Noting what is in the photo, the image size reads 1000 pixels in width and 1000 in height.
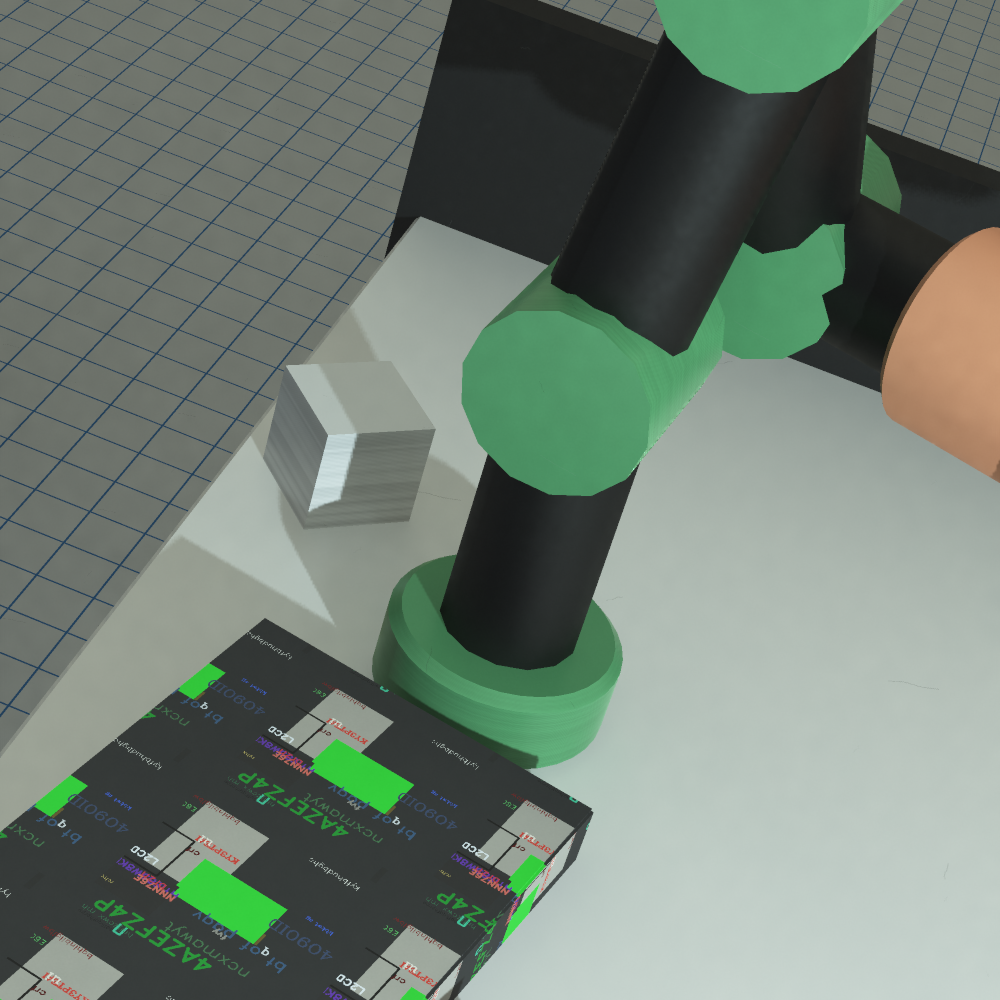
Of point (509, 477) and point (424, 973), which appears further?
point (509, 477)

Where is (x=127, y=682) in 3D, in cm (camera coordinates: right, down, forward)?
(-13.1, 6.4, 86.8)

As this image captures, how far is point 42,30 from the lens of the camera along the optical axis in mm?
2776

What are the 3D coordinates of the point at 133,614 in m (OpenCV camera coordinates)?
(-0.133, 0.042, 0.898)

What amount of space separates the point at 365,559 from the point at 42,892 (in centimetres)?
24.8

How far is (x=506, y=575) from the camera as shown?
2.792ft

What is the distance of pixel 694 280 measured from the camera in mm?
780

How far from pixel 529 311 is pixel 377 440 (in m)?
0.18

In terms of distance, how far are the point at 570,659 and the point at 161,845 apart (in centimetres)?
17.8

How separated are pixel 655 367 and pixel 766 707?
0.676 feet

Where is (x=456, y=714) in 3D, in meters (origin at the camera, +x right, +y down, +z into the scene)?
(-0.015, 0.075, 0.864)

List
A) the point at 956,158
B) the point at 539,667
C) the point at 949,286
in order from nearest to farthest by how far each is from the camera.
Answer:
the point at 949,286 < the point at 539,667 < the point at 956,158

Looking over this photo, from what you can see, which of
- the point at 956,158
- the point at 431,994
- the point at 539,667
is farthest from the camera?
the point at 956,158

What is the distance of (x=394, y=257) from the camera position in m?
1.15

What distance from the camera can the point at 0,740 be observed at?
185.3cm

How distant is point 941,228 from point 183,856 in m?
0.51

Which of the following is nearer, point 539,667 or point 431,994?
point 431,994

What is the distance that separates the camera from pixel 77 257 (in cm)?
241.7

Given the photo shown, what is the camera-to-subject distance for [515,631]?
0.86 m

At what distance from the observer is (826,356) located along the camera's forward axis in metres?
1.16

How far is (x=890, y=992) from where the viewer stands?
840mm

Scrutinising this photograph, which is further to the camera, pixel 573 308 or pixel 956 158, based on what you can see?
pixel 956 158

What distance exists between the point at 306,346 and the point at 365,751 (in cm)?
158.2
